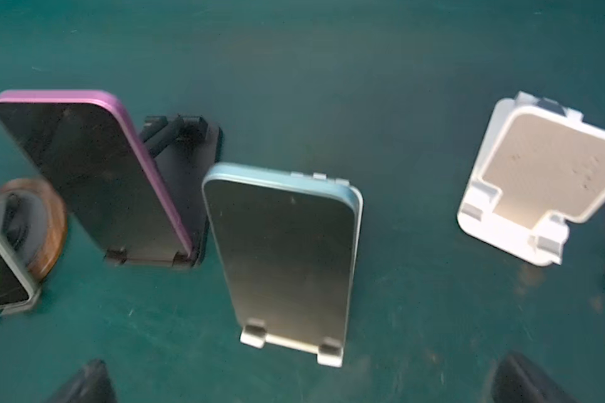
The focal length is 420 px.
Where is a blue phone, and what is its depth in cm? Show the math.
Position in the image: (287, 250)
Edges: (218, 257), (354, 274)
Apparent span = sqrt((354 - 218)^2 + (274 - 257)^2) = 137 px
Real span ≈ 6.8 cm
Distance = focal length * real span / apparent span = 420 * 6.8 / 137 = 20.8 cm
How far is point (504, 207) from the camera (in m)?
0.28
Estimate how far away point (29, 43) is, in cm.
44.9
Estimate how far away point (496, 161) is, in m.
0.26
